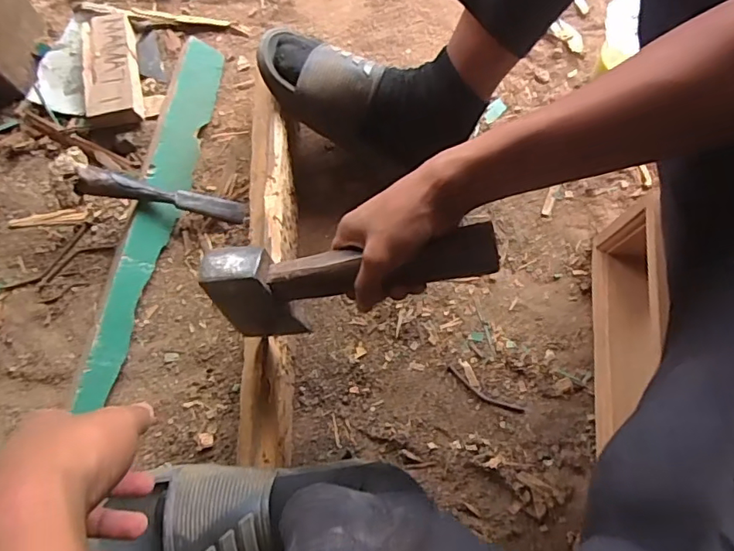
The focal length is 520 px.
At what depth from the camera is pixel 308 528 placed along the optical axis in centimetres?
31.0

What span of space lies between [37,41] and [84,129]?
142 millimetres

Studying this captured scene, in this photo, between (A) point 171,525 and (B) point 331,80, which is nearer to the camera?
(A) point 171,525

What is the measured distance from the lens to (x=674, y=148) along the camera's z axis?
0.321 metres

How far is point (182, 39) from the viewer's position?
69.1cm

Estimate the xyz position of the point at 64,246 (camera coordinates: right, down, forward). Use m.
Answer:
(-0.356, -0.034, 0.619)

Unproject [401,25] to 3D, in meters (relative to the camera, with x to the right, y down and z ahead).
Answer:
(0.047, -0.337, 0.701)

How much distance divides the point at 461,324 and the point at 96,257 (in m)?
0.436

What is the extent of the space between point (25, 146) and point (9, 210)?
0.087m

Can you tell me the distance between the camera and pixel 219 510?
15.26 inches

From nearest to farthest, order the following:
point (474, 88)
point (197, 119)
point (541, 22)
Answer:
point (541, 22) < point (474, 88) < point (197, 119)

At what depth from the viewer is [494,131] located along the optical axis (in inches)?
13.10

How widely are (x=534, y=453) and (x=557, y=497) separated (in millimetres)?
49

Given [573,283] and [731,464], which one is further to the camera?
[573,283]

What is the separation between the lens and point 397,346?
0.594 m

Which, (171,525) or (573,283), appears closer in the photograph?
(171,525)

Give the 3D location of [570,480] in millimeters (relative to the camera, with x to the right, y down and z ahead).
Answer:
(220, 222, 558)

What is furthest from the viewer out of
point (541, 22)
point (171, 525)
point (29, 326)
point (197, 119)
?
point (197, 119)

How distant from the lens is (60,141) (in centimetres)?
64.8

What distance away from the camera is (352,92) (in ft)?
1.817

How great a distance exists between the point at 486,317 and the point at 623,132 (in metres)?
0.321

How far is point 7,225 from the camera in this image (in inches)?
24.34

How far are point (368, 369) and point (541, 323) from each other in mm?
208
